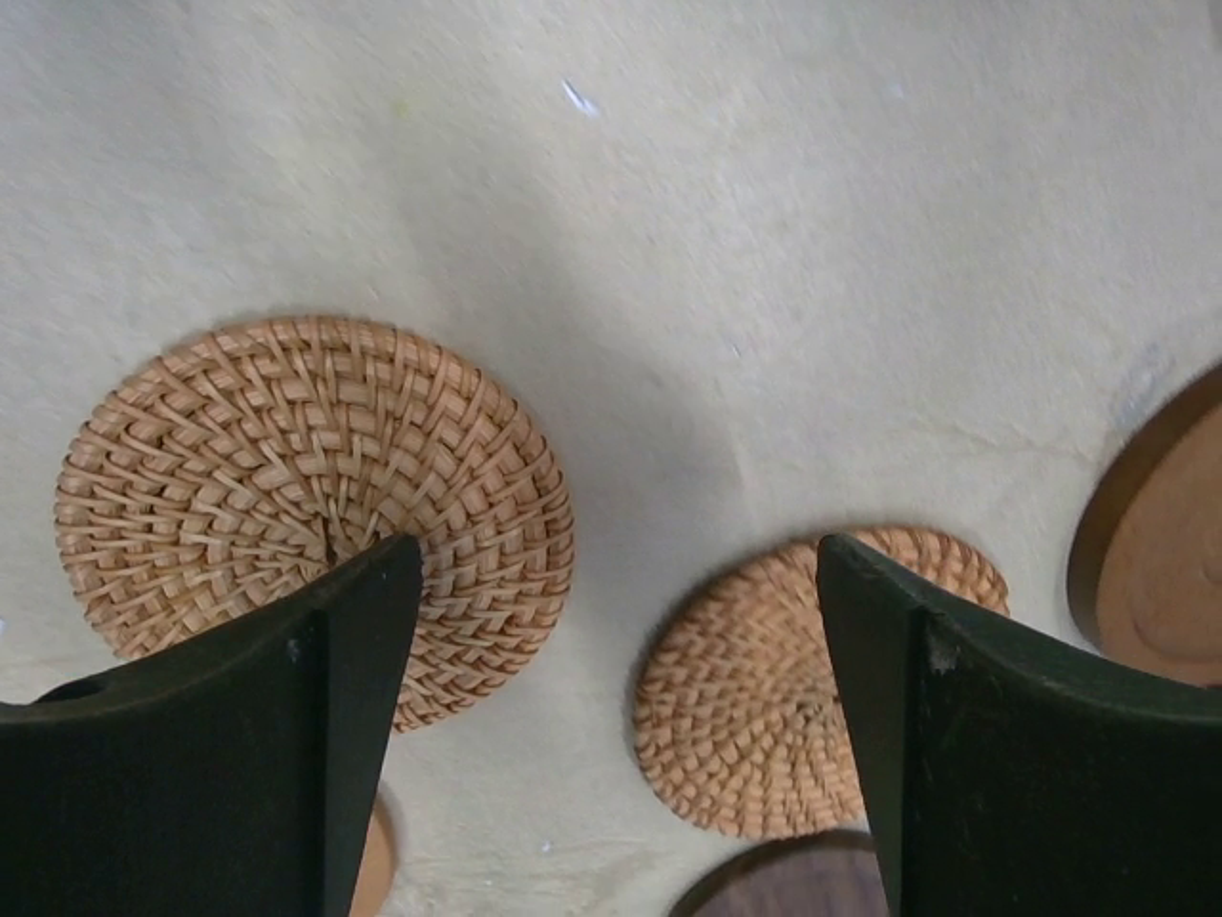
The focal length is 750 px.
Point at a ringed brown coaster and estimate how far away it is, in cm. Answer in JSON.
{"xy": [270, 447], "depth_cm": 13.5}
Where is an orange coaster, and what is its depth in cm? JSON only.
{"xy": [1148, 545], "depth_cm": 19.6}
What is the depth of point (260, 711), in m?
0.084
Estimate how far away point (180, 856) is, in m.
0.070
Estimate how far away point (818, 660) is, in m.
0.194
